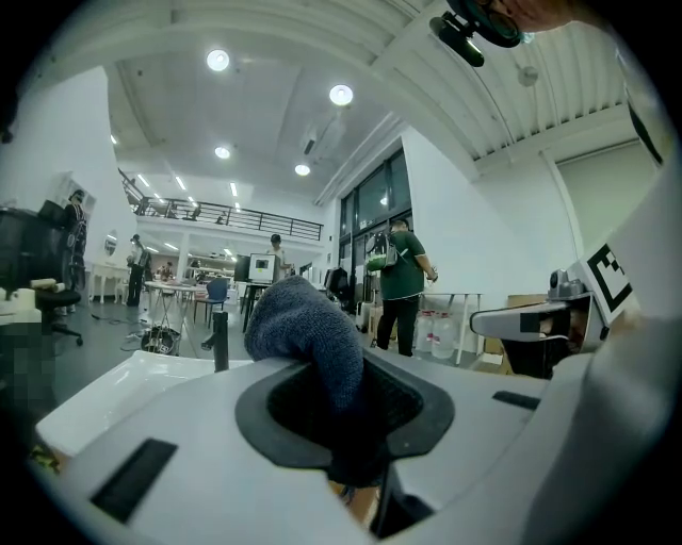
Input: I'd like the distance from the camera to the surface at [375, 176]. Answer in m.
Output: 4.44
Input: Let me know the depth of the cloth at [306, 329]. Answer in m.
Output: 0.09
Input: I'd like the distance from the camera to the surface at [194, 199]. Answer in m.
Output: 4.05
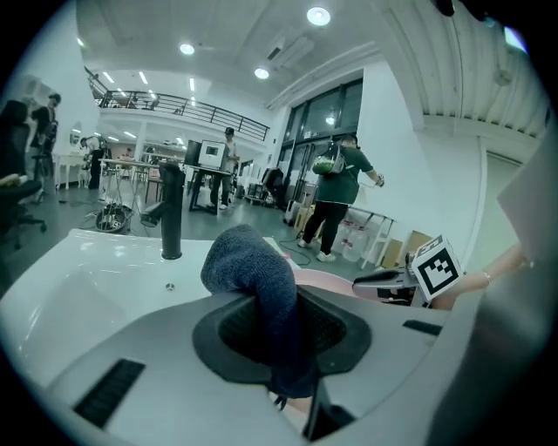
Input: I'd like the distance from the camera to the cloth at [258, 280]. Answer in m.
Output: 0.09
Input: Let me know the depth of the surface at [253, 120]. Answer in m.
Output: 4.78
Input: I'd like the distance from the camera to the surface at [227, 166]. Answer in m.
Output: 2.33
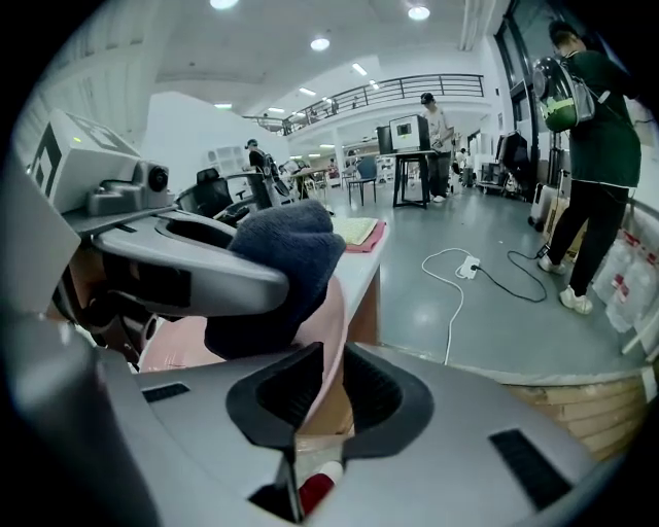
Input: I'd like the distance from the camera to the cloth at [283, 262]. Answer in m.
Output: 0.09
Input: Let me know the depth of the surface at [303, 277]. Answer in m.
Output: 0.09
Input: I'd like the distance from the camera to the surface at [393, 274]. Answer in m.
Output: 0.95
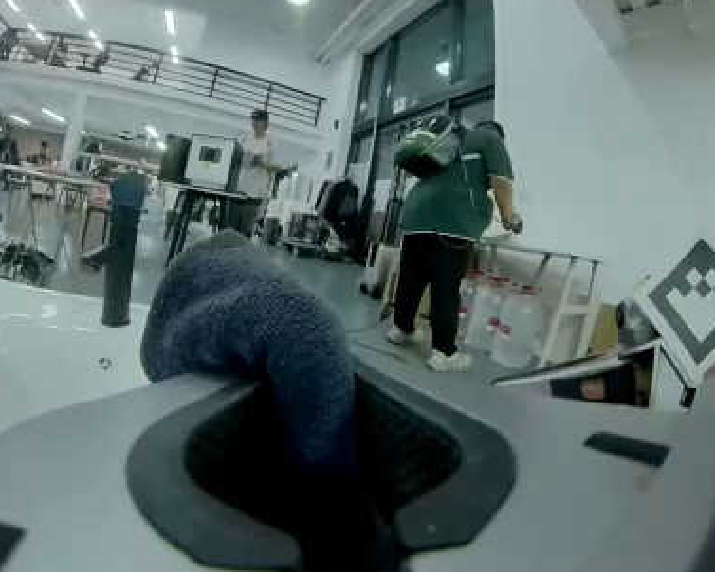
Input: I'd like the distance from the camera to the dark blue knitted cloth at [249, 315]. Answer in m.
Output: 0.09
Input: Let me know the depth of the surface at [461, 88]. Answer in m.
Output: 3.00
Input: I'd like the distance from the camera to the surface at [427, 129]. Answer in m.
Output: 1.45
